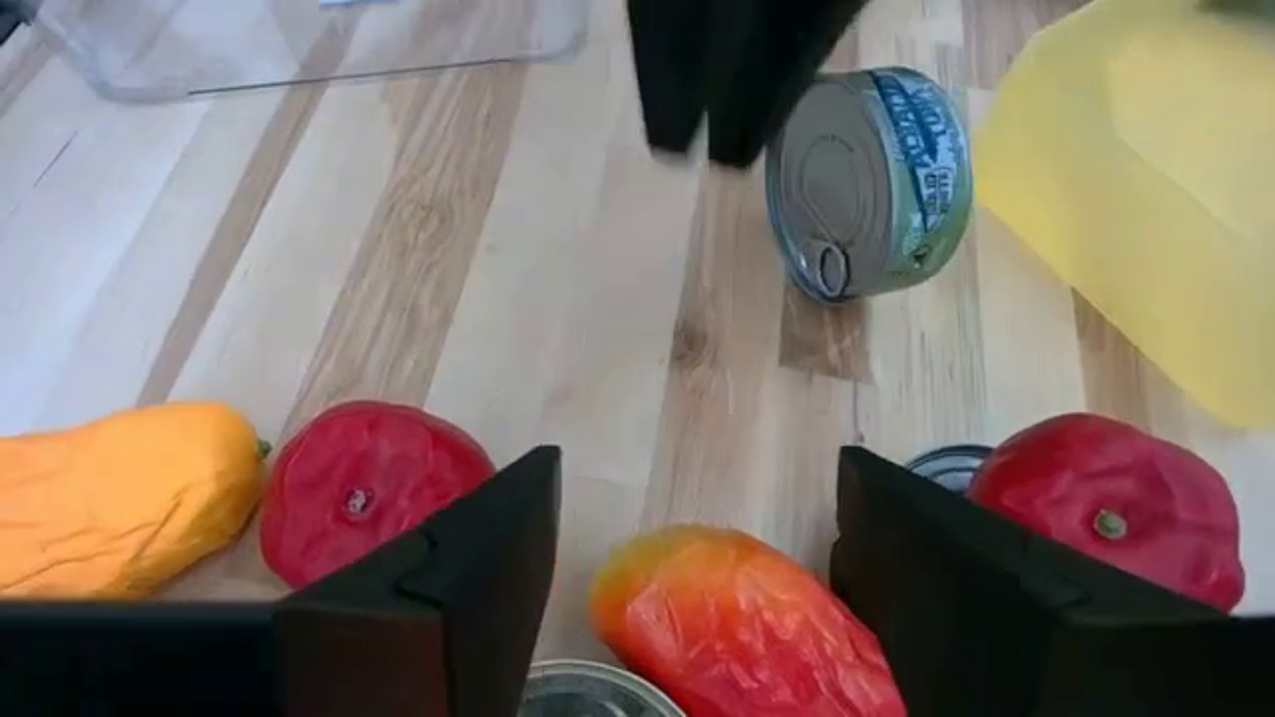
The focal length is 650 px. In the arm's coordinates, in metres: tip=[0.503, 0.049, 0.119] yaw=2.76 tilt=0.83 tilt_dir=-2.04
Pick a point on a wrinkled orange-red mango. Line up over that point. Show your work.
Wrinkled orange-red mango: pixel (736, 622)
Spot straight below the gripper: (649, 560)
Offset right in the picture ≈ 0.023 m
Offset up in the picture ≈ -0.017 m
Picture right, in the arm's axes = (cos(yaw), sin(yaw)) = (cos(2.76), sin(2.76)) = (-0.928, 0.372)
Picture up, in the arm's axes = (-sin(yaw), cos(yaw)) = (-0.372, -0.928)
Move = offset right * picture right + offset up * picture up = 0.023 * (-0.928, 0.372) + (-0.017) * (-0.372, -0.928) = (-0.015, 0.024) m
Goal = tip + move = (0.503, 0.049) + (-0.015, 0.024) = (0.488, 0.073) m
Distance to move = sqrt((-0.015)^2 + 0.024^2) = 0.028 m
Lined up to begin with (within 0.02 m)? 0.028 >= 0.02, so no
